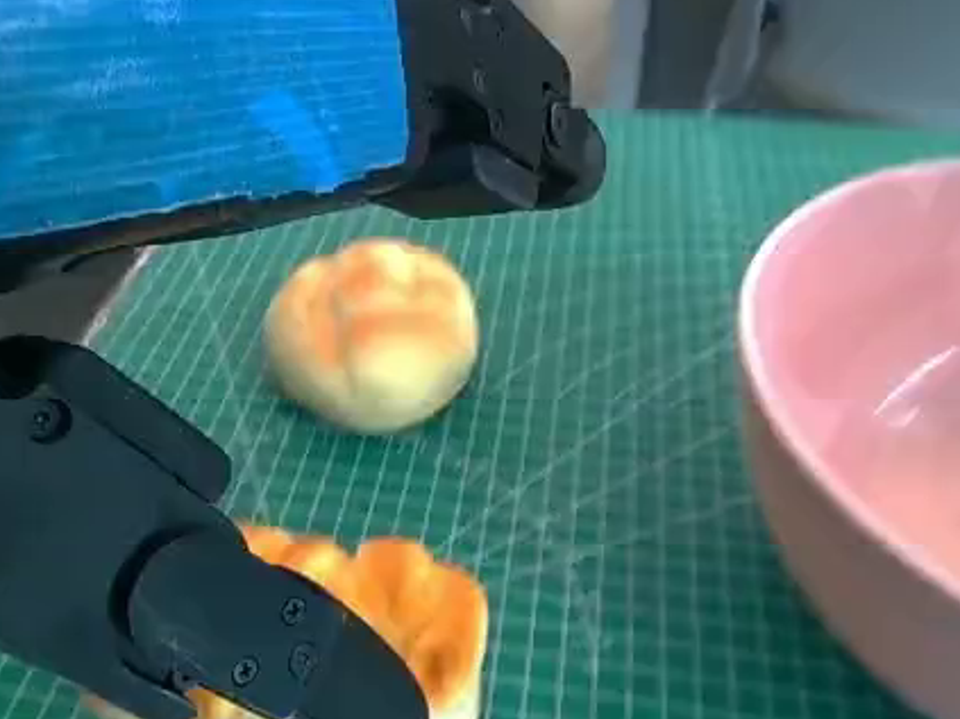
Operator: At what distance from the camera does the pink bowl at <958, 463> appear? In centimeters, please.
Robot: 28.6 cm
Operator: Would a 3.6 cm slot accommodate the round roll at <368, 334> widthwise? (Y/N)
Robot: N
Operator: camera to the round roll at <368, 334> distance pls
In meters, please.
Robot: 0.309 m
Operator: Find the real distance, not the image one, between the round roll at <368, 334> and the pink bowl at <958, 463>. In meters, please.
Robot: 0.198 m
